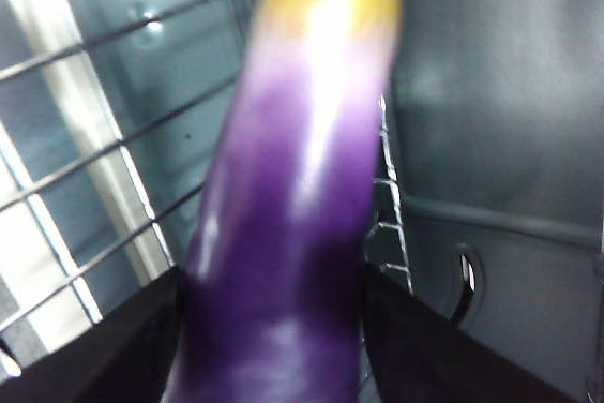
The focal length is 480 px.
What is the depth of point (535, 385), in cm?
7.0
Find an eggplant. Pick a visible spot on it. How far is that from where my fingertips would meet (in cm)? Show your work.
Where the fingertips would meet: pixel (273, 280), depth ≈ 12.3 cm
Eggplant: pixel (289, 230), depth ≈ 9.7 cm
Ahead = object depth - fingertip depth = 9.7 - 12.3 = -2.6 cm
Right of the fingertips ≈ 0.3 cm
Down from the fingertips ≈ -1.6 cm
Distance = √(ahead² + right² + down²) = √((-2.6)² + 0.3² + (-1.6)²) = 3.1 cm
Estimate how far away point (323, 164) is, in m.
0.098
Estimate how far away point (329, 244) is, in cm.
9.9
